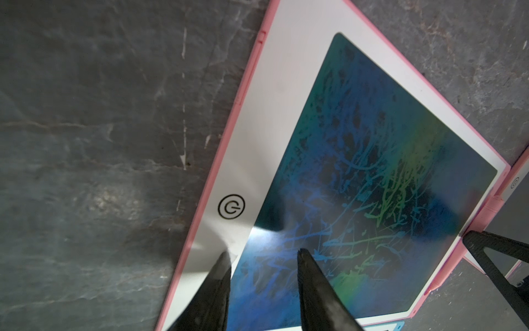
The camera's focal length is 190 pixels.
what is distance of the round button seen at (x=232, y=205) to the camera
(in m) 0.089
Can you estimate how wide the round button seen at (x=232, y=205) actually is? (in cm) 1.3
